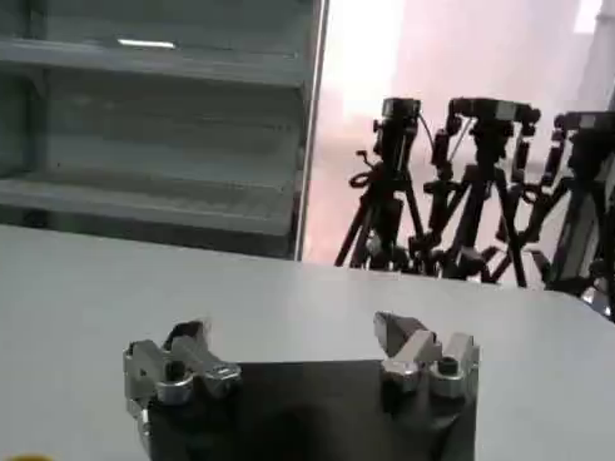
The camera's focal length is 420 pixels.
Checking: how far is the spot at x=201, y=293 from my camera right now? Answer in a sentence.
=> Seen from the camera, the spot at x=201, y=293 lies at a depth of 0.46 metres.
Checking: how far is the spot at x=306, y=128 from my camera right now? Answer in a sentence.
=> Seen from the camera, the spot at x=306, y=128 lies at a depth of 0.90 metres.
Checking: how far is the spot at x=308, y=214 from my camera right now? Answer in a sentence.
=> Seen from the camera, the spot at x=308, y=214 lies at a depth of 1.44 metres.
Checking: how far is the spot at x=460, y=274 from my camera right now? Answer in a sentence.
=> Seen from the camera, the spot at x=460, y=274 lies at a depth of 1.18 metres.
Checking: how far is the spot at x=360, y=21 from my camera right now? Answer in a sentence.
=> Seen from the camera, the spot at x=360, y=21 lies at a depth of 1.37 metres.
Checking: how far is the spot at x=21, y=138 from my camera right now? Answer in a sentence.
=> Seen from the camera, the spot at x=21, y=138 lies at a depth of 1.30 metres.
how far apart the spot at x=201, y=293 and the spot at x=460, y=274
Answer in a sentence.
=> The spot at x=201, y=293 and the spot at x=460, y=274 sit about 0.91 metres from each other.
